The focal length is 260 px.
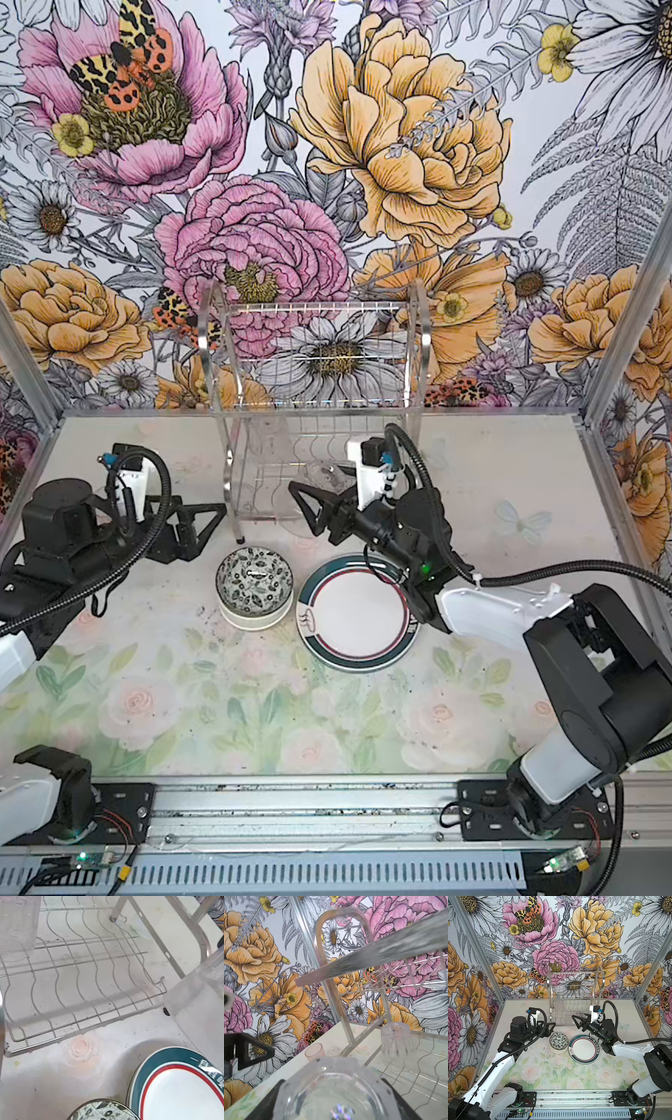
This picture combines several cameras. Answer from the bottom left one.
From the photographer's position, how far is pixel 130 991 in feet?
1.603

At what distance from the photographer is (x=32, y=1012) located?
1.278ft

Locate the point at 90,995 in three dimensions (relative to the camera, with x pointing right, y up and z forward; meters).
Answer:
(-0.035, 0.023, 0.446)

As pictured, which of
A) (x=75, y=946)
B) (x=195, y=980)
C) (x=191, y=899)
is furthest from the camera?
(x=191, y=899)

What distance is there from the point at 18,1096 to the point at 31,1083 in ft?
0.067

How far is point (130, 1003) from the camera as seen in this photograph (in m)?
0.470

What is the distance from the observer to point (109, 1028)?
1.409ft

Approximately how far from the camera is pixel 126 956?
0.532 metres

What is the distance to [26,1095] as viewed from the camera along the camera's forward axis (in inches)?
13.22

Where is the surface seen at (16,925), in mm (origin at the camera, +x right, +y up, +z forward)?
(-119, 98, 324)

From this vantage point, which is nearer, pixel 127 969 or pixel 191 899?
pixel 127 969

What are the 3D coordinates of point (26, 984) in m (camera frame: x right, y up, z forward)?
(-0.131, 0.036, 0.407)

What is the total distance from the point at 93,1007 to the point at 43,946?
0.135 meters

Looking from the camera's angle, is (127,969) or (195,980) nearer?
(195,980)

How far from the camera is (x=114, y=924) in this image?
1.877 feet

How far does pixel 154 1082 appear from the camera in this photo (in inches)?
15.38

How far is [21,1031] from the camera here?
37.0 cm

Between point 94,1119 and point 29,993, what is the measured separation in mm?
206

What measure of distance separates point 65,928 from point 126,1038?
0.762 feet

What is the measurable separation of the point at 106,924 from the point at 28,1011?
26.9cm

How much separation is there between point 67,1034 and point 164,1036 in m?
0.171

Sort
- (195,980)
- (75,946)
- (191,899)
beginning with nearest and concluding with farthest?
(195,980) → (75,946) → (191,899)
